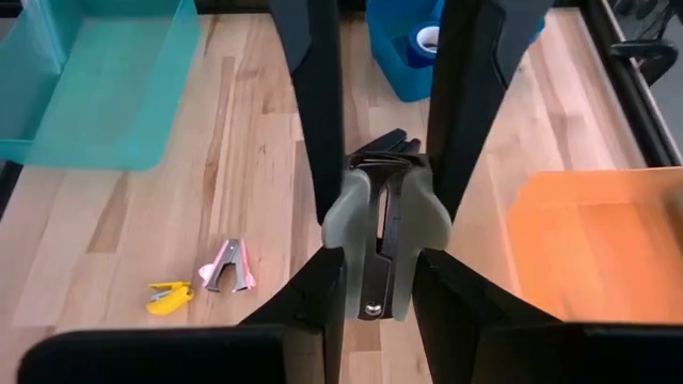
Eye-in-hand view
The spot at pixel (159, 41) has a depth from the camera of 48.1 cm.
The grey staple remover at pixel (228, 256) has a depth from the camera of 34.1 cm.
The tape roll at pixel (427, 40) has a depth from the camera of 41.2 cm.
The spot at pixel (554, 42) has a depth from the camera of 47.6 cm.
The spot at pixel (624, 257) has a depth from the camera of 35.1 cm.
The spot at pixel (240, 217) has a depth from the camera of 37.3 cm.
The range from the camera to the spot at pixel (438, 149) is 8.8 cm.
The camera is separated from the spot at pixel (574, 243) by 35.9 cm.
